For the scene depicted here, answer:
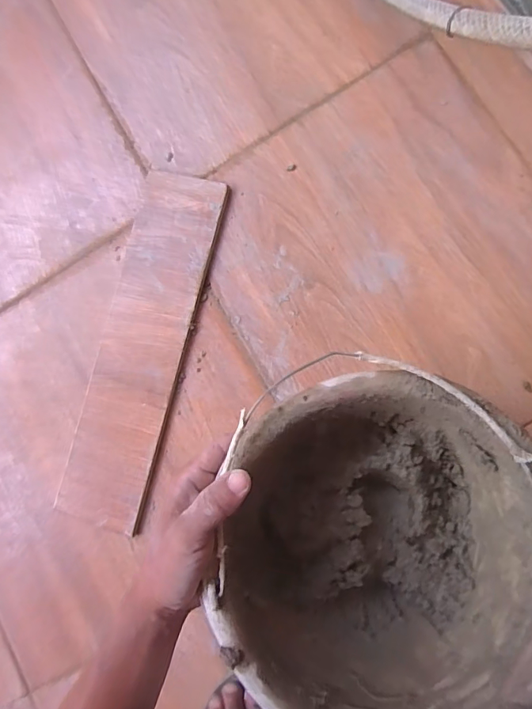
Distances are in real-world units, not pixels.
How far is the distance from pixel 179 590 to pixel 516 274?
0.414 metres

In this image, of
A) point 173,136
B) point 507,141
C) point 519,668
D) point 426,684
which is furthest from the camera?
point 173,136

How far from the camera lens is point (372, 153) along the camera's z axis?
479mm

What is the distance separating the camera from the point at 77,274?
526 mm

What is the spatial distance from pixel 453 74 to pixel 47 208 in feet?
1.543

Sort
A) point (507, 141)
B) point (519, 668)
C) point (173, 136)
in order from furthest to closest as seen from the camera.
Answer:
point (173, 136)
point (507, 141)
point (519, 668)

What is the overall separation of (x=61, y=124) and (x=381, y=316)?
436mm

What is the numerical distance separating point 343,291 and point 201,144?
23.0 cm

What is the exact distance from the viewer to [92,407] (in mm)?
504

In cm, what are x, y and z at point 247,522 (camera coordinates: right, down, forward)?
(-1.4, 13.1, 35.5)

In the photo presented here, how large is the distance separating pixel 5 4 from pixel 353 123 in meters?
0.456

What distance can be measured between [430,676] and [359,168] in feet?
1.513

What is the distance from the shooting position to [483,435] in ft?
1.049

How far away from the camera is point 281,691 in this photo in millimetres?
312

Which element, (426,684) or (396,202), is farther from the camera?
(396,202)

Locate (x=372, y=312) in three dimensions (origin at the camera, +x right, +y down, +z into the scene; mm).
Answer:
(110, -44, 472)

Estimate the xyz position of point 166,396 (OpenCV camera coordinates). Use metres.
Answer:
(-0.107, 0.045, 0.493)

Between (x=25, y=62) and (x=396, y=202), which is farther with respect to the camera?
(x=25, y=62)

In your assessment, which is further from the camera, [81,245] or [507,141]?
[81,245]

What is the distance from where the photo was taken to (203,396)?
1.617 feet

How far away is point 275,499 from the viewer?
14.96 inches

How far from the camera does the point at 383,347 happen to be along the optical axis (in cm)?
46.9

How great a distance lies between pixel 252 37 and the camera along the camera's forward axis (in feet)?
1.670
